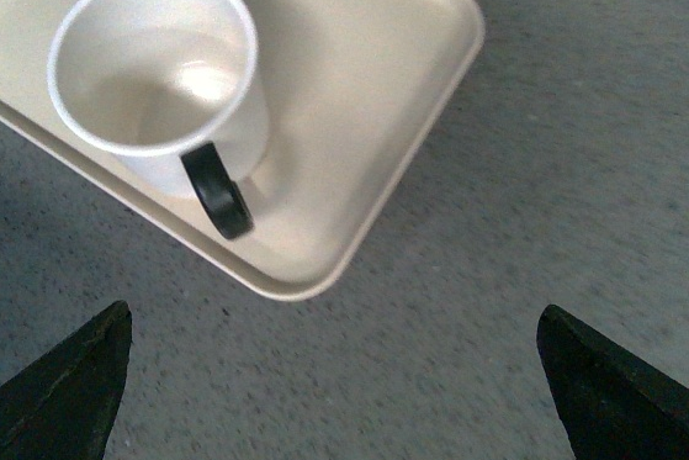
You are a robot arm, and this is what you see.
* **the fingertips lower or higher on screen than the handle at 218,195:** lower
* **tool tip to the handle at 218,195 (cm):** 12.1
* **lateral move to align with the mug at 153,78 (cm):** 9.4 to the left
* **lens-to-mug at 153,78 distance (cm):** 29.5
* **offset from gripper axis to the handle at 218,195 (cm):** 4.1 to the left, then 3.1 down
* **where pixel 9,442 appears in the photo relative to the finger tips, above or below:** below
